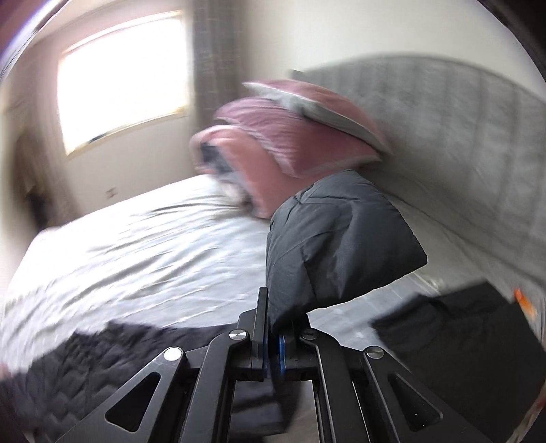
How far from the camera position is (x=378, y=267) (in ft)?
0.26

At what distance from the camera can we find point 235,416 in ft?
0.79

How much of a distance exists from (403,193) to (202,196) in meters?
0.92

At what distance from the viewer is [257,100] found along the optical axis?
2.673 feet

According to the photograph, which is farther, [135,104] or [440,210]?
[135,104]

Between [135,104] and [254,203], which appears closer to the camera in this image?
[254,203]

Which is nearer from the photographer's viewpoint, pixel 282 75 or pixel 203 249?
pixel 203 249

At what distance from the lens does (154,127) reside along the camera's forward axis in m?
1.65

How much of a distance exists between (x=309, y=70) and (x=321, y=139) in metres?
0.81

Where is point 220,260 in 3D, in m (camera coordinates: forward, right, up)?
(0.586, -0.151, -0.059)

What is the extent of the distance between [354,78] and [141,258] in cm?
123.2

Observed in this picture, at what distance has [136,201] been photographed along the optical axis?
40.46 inches

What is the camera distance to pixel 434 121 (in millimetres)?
542

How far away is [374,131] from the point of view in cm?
70.5

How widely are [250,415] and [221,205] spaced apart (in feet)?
2.50

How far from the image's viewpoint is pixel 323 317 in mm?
408

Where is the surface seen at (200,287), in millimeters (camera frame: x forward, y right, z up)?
(504, -186, -121)
